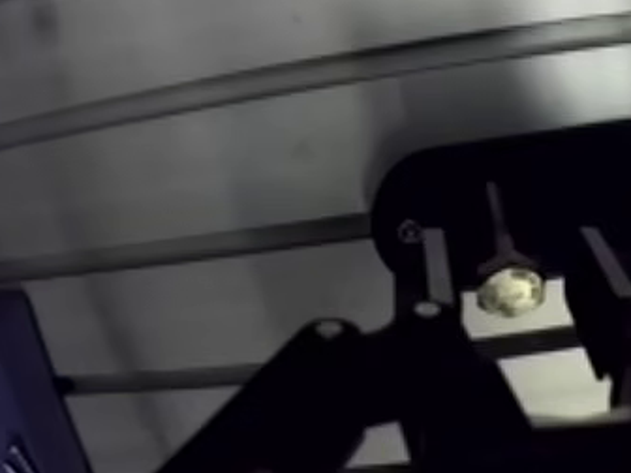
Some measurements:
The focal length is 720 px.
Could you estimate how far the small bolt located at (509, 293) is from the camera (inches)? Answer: Roughly 7.0 in.
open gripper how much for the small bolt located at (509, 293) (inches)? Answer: Roughly 0.7 in.
